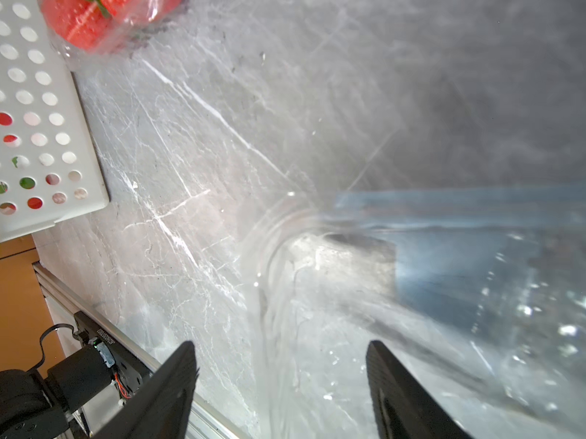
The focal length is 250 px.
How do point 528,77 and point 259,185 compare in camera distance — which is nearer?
point 528,77

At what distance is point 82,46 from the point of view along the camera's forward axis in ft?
0.437

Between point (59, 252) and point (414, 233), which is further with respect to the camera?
point (59, 252)

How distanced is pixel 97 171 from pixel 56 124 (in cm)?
4.3

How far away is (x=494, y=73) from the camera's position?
0.078 metres

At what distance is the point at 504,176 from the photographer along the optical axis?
83mm

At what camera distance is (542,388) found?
0.314ft

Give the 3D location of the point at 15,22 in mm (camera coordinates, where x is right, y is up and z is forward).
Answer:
(-211, 139, 173)

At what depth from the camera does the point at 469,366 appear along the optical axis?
0.107 meters

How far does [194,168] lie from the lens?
158 mm

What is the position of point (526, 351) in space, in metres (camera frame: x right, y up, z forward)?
(0.085, -0.045, 0.095)

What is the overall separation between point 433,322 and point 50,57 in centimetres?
31.9

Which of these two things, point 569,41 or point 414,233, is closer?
point 569,41

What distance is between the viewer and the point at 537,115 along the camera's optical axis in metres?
0.076

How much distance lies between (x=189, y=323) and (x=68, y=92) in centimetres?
21.4

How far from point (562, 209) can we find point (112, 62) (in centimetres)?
25.5

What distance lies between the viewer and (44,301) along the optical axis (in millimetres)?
521
